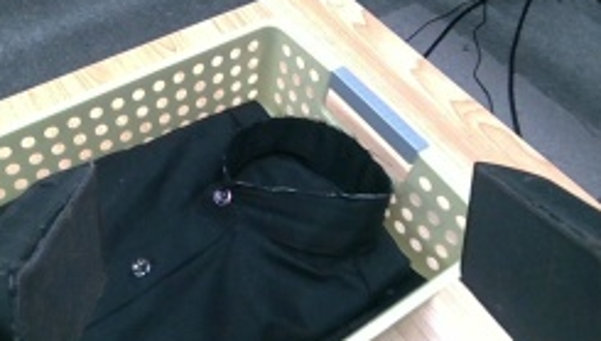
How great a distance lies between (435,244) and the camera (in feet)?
1.084

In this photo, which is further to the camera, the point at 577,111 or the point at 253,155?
the point at 577,111

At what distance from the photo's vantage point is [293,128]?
0.372 metres

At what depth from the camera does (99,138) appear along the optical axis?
1.112 feet

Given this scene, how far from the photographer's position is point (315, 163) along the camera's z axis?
0.381 meters

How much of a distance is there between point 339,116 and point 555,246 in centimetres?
28.7

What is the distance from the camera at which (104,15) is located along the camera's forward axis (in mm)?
1432

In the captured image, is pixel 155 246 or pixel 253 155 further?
pixel 253 155

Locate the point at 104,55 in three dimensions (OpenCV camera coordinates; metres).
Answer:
(-0.517, -0.304, 1.345)

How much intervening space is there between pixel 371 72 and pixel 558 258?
40.5 centimetres

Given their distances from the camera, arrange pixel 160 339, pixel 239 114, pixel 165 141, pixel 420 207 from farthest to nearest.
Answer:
pixel 239 114, pixel 165 141, pixel 420 207, pixel 160 339

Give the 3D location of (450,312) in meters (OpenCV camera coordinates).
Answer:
(0.092, 0.089, 0.350)

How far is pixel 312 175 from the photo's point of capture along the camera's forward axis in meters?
0.379

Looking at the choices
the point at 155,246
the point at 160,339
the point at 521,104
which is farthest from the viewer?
the point at 521,104

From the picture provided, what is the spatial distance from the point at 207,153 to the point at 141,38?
45.66 inches

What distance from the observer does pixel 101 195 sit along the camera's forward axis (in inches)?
12.78

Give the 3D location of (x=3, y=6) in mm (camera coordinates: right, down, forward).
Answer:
(-846, -470, 1415)

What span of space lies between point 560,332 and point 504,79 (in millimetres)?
1499

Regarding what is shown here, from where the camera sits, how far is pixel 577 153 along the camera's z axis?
4.416 ft

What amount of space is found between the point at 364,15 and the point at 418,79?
0.091 meters

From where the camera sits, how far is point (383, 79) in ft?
1.533

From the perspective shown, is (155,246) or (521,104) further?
(521,104)

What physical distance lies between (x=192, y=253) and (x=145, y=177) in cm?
6.8
